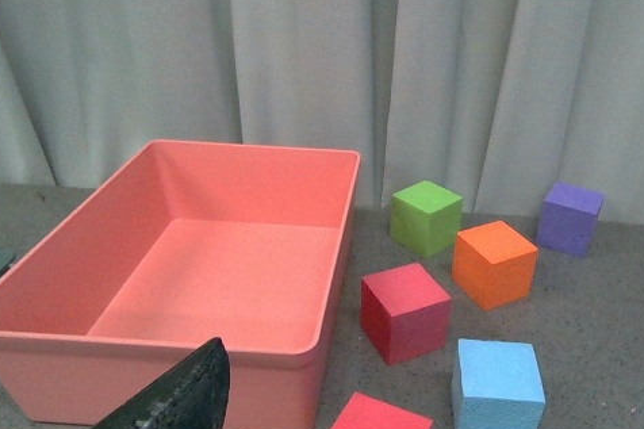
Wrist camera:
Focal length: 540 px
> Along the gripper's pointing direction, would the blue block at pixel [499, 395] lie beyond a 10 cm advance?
yes
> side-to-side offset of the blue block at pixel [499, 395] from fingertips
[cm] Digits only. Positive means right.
+6.1
